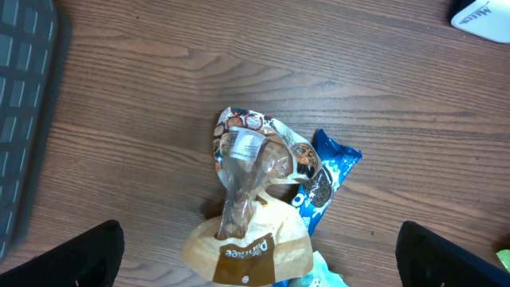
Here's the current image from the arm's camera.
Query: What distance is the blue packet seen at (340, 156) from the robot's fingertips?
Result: about 0.227 metres
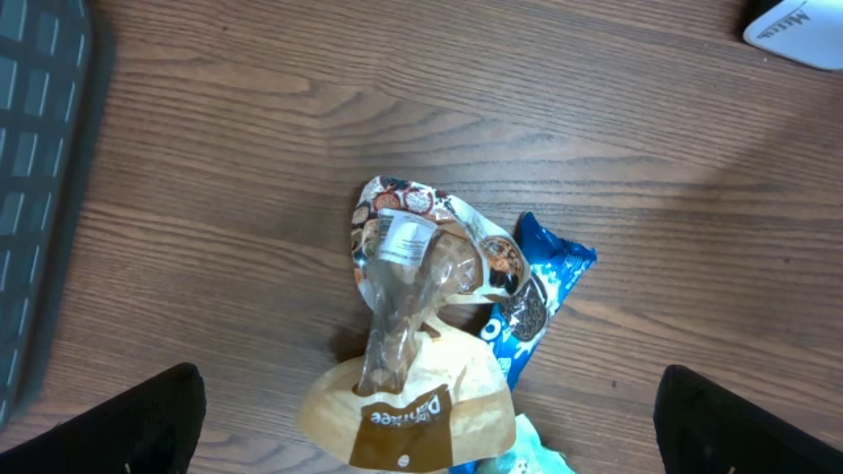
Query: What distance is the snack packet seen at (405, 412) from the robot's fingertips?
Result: about 0.213 metres
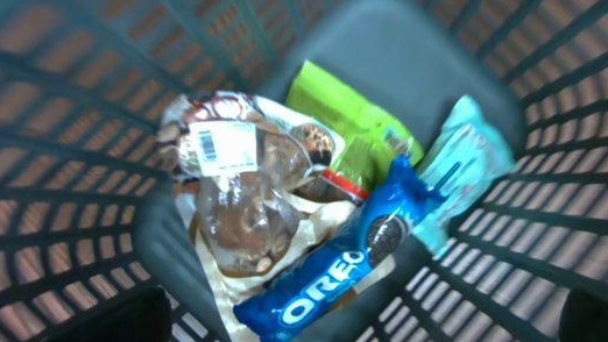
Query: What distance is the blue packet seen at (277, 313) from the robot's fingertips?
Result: about 0.214 metres
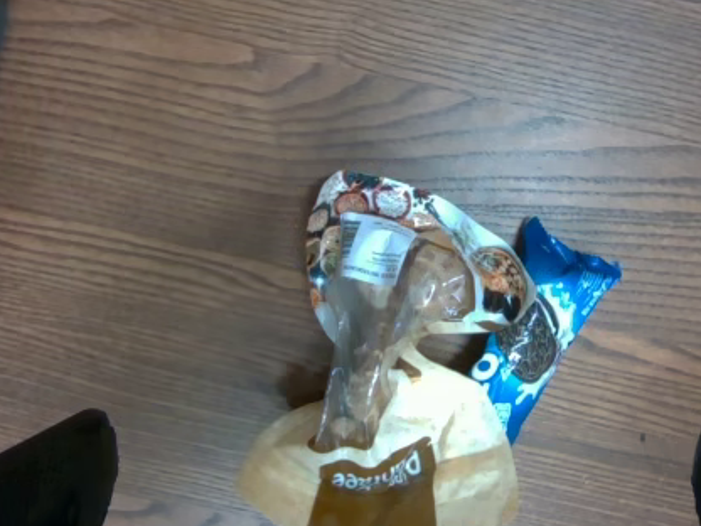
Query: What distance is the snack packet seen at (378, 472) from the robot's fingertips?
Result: about 0.213 metres
